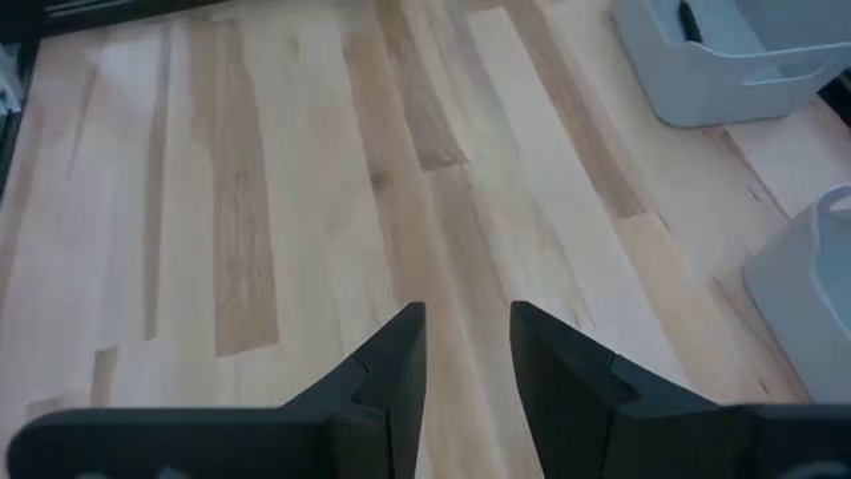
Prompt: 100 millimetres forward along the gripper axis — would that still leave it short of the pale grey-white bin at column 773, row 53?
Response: yes

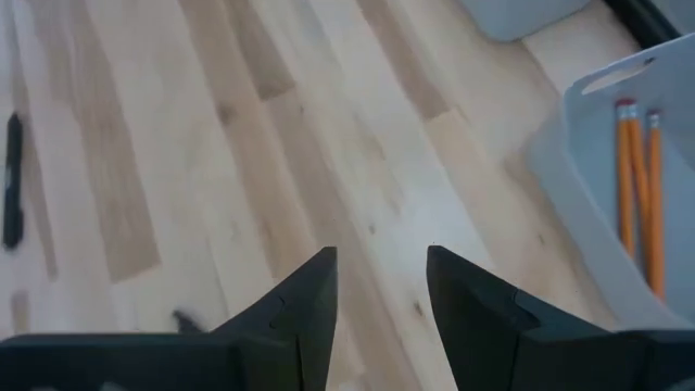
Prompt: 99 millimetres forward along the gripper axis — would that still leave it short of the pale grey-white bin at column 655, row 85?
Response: yes

